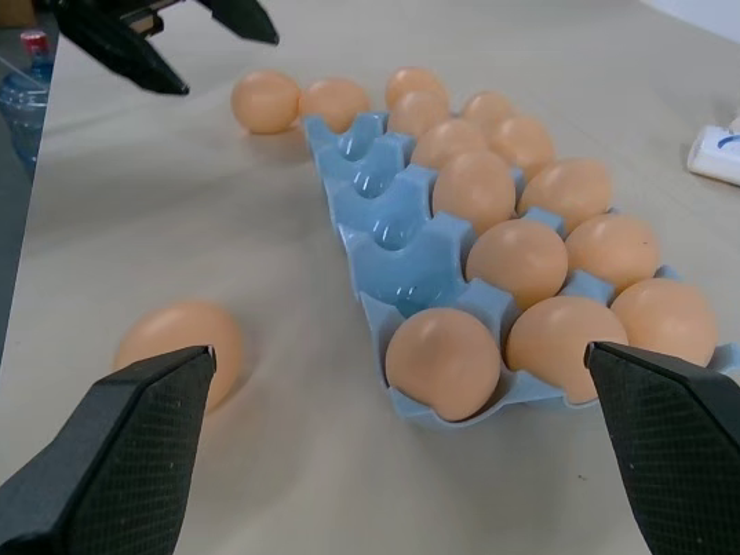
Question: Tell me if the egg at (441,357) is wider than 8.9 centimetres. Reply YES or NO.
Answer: NO.

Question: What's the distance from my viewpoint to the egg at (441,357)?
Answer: 18.5 centimetres.

